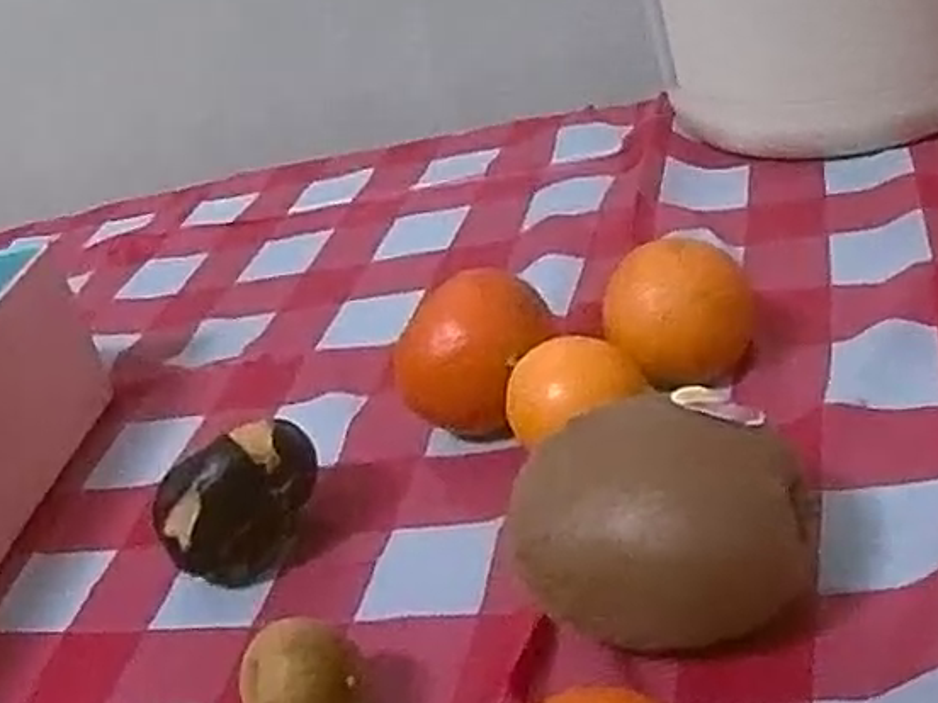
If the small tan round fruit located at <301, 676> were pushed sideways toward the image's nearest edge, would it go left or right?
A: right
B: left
B

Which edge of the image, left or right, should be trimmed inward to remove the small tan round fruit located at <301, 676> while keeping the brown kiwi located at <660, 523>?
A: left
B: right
A

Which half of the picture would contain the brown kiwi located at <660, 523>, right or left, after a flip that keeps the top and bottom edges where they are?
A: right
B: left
B

